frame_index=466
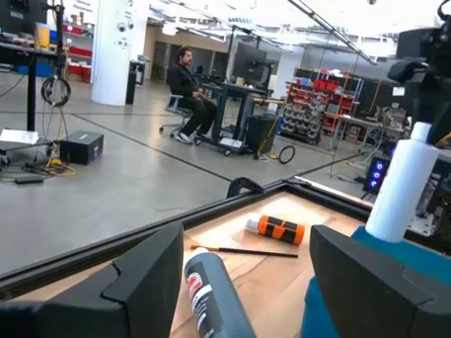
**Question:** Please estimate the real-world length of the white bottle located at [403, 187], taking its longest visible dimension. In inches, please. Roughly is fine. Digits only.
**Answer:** 6

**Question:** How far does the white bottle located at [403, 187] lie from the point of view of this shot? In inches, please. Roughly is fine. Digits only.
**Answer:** 16

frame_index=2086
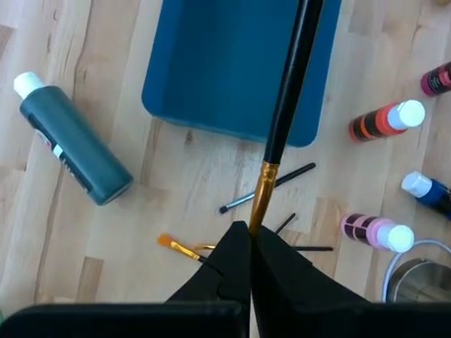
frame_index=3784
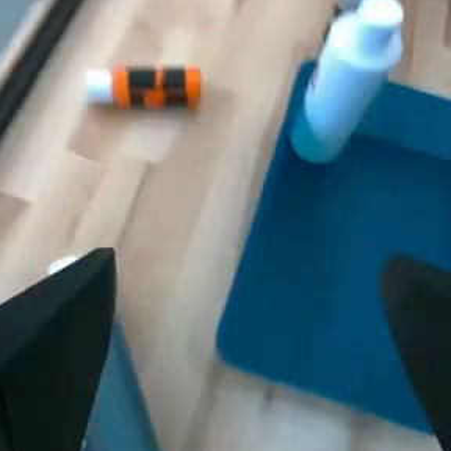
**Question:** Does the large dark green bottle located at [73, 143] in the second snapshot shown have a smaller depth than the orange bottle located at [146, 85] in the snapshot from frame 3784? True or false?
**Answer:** true

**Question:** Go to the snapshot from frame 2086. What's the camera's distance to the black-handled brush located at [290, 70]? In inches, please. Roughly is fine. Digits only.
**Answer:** 3

